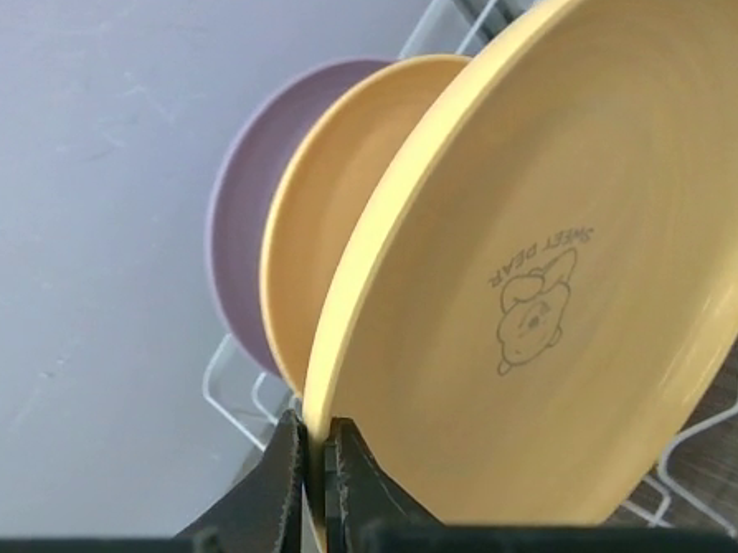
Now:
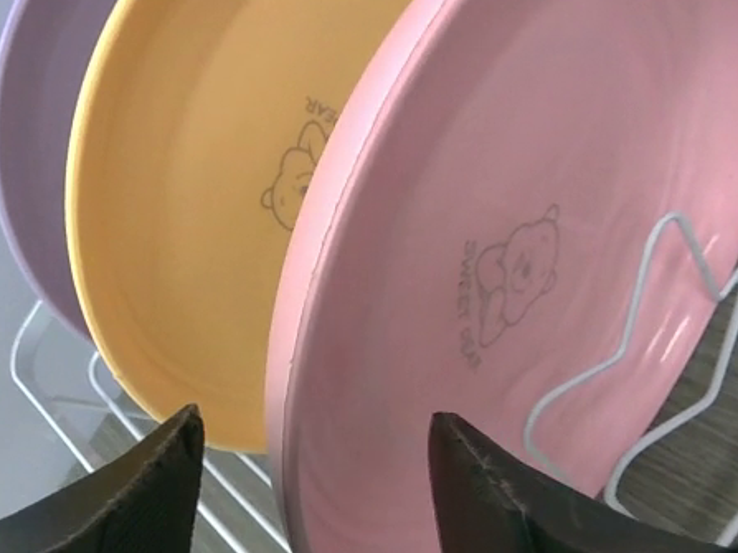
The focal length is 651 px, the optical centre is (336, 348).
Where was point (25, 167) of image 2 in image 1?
[241, 245]
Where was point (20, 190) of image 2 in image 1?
[237, 260]
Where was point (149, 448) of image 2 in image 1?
on the gripper
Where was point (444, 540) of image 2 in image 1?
on the gripper
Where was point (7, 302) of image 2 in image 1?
[203, 340]
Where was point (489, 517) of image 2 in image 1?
on the gripper
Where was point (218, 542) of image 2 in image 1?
hidden
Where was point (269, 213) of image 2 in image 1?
hidden
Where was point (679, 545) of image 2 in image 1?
on the gripper
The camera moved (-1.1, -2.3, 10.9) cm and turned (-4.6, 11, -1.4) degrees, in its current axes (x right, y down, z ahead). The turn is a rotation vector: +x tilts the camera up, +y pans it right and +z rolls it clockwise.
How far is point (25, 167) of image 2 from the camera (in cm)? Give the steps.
Same point in image 1: (241, 245)
Lens distortion: small
Without the rotation = (241, 245) rotated by (4.6, -11, 1.4) degrees = (109, 180)
Shift in x = 109 − 25 = 84 px
Pixels from centre = 109 − 336 = -227 px
Depth = (focal length × move right − pixels from centre × move ahead) ÷ shift = (651 × (-1.1) − (-227) × 10.9) ÷ 84 = (-716.1 − (-2474.3)) ÷ 84 = 1758.2 ÷ 84 = 20.9 cm
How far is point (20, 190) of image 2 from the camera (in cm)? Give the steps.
Same point in image 1: (237, 260)
Lens distortion: small
Without the rotation = (237, 260) rotated by (4.6, -11, 1.4) degrees = (104, 196)
Shift in x = 104 − 20 = 84 px
Pixels from centre = 104 − 336 = -232 px
Depth = (focal length × move right − pixels from centre × move ahead) ÷ shift = (651 × (-1.1) − (-232) × 10.9) ÷ 84 = (-716.1 − (-2528.8)) ÷ 84 = 1812.7 ÷ 84 = 21.6 cm
